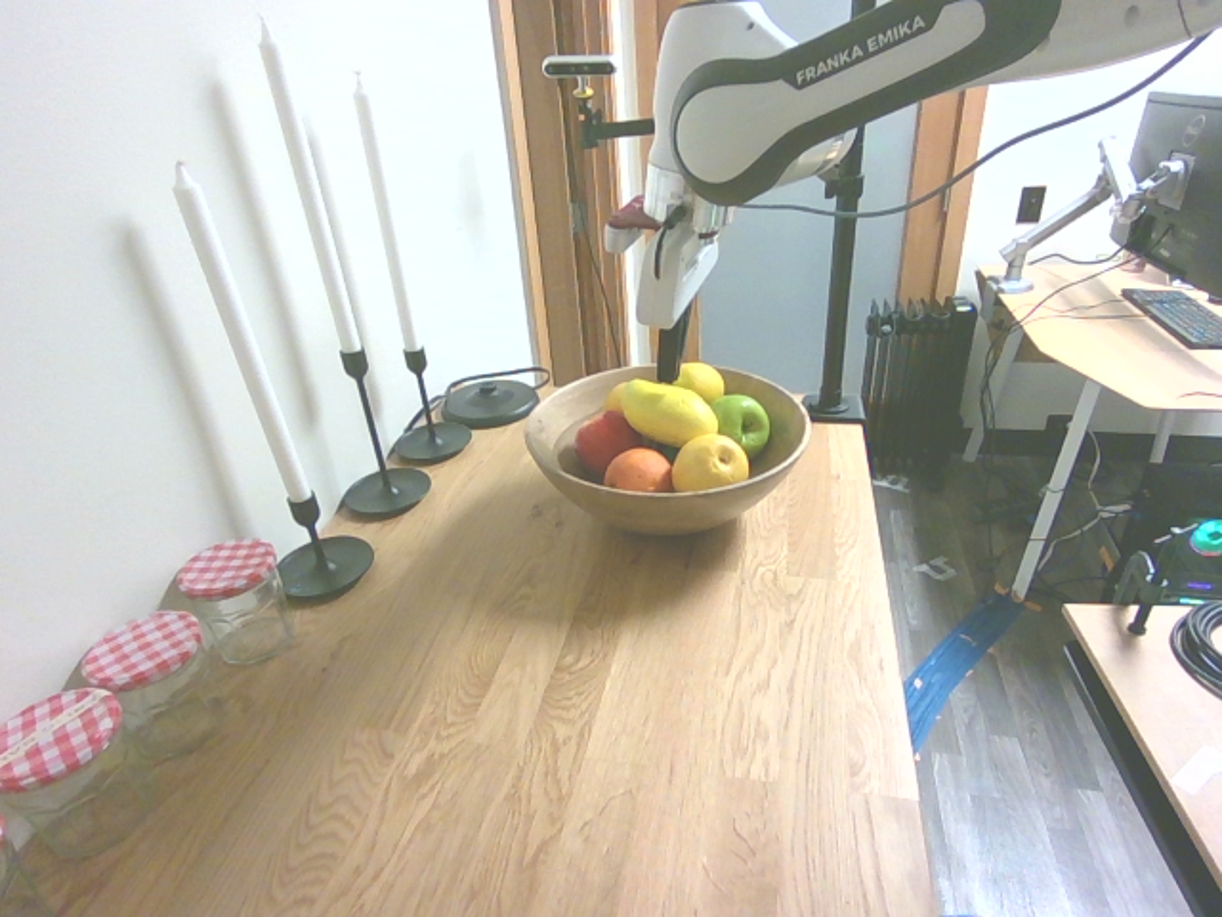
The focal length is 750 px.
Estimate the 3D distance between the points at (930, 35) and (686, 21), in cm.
22.4
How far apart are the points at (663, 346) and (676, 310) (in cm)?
10.5
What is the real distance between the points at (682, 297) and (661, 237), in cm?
7.1
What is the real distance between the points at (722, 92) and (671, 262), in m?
0.156
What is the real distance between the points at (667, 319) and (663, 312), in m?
0.008
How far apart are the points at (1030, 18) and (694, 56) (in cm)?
25.9
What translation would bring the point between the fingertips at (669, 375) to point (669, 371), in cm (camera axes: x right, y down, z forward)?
-0.1, -0.3, -1.2
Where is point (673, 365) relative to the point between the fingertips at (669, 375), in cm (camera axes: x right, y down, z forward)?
0.3, -0.8, -1.9
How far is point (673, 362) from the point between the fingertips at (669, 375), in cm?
2.5
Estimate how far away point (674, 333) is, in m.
0.762
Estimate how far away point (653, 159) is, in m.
0.667
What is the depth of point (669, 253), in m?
0.643
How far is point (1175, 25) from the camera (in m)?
0.426
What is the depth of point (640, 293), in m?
0.663
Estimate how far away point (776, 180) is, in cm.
53.8
